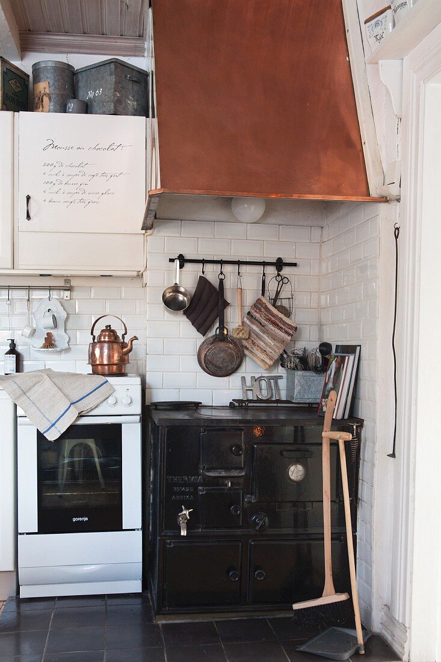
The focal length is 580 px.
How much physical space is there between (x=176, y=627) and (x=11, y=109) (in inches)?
104

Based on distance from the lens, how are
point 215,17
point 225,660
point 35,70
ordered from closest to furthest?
point 225,660, point 215,17, point 35,70

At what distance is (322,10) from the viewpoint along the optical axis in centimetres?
264

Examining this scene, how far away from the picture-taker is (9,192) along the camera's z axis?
9.55ft

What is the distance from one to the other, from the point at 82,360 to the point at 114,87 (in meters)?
1.47

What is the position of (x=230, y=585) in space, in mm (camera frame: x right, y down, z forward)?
(44, 1091, 2500)

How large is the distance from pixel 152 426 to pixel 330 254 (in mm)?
1294

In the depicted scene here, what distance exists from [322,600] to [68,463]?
4.26 feet

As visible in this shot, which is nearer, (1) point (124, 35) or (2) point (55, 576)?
(2) point (55, 576)

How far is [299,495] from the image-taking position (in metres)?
2.53

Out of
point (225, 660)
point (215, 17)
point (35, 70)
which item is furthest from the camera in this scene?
point (35, 70)

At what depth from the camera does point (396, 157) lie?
93.0 inches

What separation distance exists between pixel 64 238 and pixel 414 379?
72.1 inches

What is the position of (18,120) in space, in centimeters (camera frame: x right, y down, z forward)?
(-101, -105, 291)

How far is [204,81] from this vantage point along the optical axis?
2523mm

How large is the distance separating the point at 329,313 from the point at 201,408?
0.84 m

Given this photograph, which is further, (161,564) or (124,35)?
(124,35)

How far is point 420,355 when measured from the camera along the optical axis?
2.20 m

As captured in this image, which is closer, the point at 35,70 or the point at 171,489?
the point at 171,489

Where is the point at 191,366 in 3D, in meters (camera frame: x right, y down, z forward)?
(-0.16, 0.19, 3.11)

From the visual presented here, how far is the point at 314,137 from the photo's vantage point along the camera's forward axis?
254 centimetres

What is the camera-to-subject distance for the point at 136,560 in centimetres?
279

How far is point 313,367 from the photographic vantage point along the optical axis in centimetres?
306
